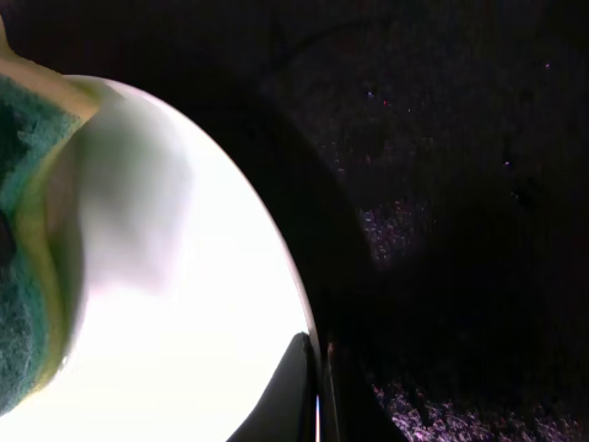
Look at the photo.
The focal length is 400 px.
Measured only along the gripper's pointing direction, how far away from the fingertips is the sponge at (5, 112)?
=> Something like 2.2 cm.
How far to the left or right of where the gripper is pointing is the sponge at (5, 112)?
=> Probably 7.2 cm to the left.
